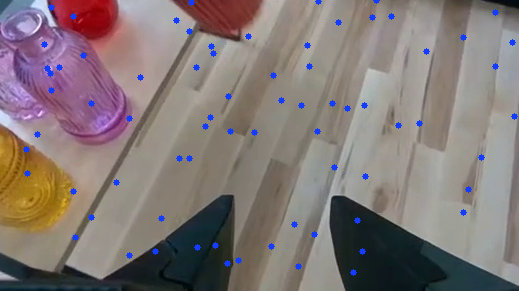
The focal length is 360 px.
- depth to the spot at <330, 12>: 0.60m
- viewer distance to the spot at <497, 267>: 0.43m
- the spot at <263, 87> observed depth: 0.54m
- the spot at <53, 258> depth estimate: 0.29m
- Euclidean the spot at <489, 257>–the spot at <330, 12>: 0.43m
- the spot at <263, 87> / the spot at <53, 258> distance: 0.35m
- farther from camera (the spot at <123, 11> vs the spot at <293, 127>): the spot at <293, 127>
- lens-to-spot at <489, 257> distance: 0.43m
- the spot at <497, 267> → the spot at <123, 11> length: 0.54m
